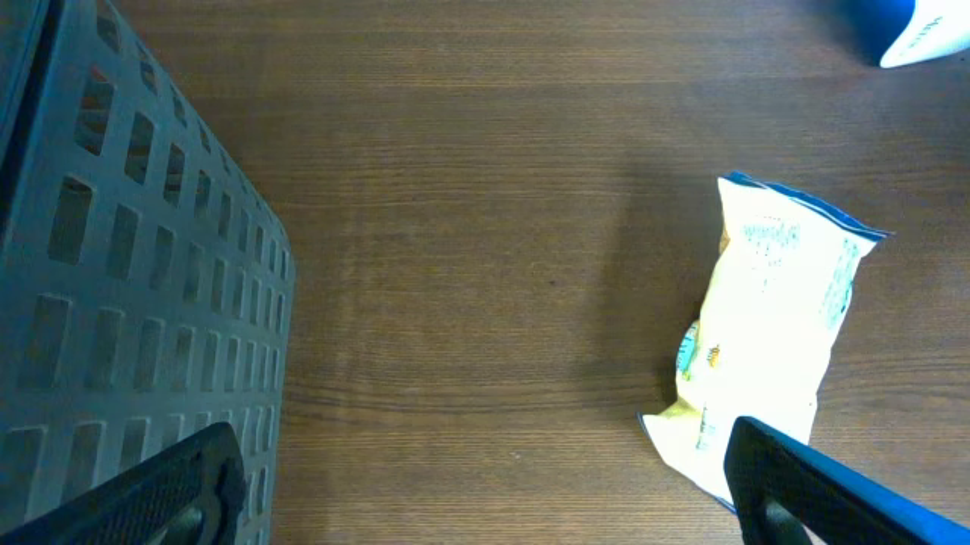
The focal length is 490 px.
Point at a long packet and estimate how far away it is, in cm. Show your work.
Pixel: (755, 347)
Endpoints: (695, 484), (808, 196)
Size in the image = sqrt((808 - 695)**2 + (484 - 196)**2) = 309 px
Real size ~ 20.3 cm
Distance = focal length * real size / size in the image = 490 * 20.3 / 309 = 32.2 cm
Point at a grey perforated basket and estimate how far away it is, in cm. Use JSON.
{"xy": [149, 271], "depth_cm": 18.5}
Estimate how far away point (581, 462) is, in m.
0.350
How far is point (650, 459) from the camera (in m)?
0.348
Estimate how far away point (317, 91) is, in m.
0.432
